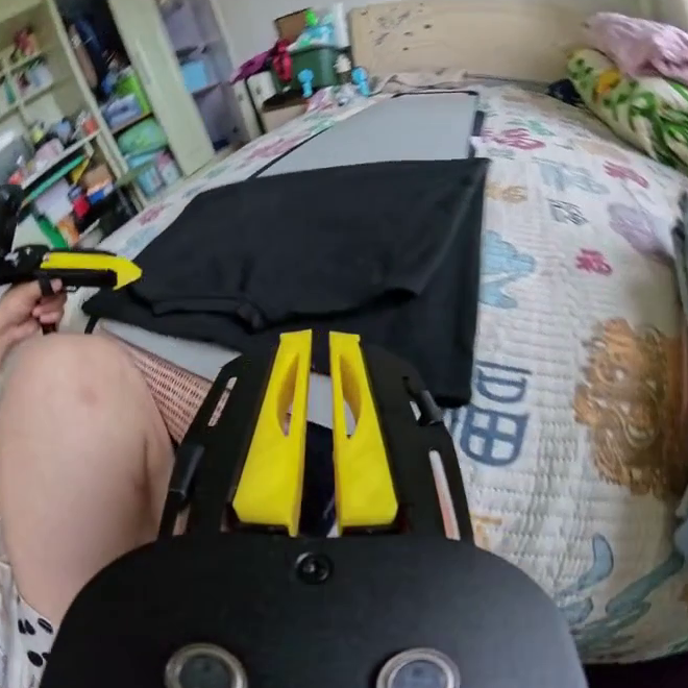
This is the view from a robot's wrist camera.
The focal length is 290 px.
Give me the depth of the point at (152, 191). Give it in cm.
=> 243.8 centimetres from the camera.
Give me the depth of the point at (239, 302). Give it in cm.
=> 35.6 centimetres from the camera.
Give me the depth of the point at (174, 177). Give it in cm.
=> 253.9 centimetres from the camera.
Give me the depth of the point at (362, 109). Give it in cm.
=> 116.4 centimetres from the camera.
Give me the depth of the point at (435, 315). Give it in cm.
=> 28.8 centimetres from the camera.
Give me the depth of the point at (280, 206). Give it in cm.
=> 50.4 centimetres from the camera.
